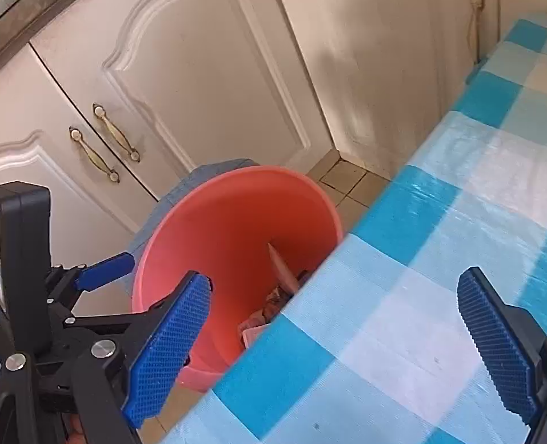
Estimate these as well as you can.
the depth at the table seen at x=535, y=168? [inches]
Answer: Roughly 6.4 inches.
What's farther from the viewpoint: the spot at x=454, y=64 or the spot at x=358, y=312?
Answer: The spot at x=454, y=64.
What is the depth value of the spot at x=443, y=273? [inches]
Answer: Roughly 6.2 inches.
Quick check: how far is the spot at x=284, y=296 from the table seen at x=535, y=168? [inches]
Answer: Roughly 13.9 inches.
